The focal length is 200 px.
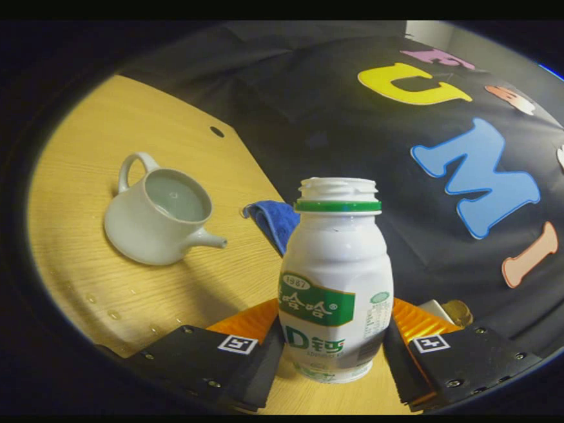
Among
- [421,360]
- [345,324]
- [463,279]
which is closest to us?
[421,360]

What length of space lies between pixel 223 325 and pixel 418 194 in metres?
0.49

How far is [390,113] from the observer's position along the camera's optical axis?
0.40 meters

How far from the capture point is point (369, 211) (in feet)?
0.26

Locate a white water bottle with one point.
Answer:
(335,276)

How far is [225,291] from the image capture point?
0.18m

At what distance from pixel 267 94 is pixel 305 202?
50.0 cm

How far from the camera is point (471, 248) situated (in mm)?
321

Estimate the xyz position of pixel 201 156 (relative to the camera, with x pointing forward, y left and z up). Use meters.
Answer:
(0.365, 0.175, 0.134)

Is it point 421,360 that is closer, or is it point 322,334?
point 421,360

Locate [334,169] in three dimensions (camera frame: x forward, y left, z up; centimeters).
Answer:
(47.2, -12.7, 12.1)

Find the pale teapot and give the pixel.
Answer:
[159,219]

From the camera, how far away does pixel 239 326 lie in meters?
0.09

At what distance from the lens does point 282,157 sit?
0.52m

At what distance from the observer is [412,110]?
37.0cm

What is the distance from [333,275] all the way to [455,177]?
517 millimetres

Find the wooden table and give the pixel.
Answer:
(101, 134)

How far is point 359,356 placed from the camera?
7.4cm

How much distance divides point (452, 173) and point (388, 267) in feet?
1.60

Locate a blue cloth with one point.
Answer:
(272, 222)

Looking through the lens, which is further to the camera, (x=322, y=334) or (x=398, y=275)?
(x=398, y=275)
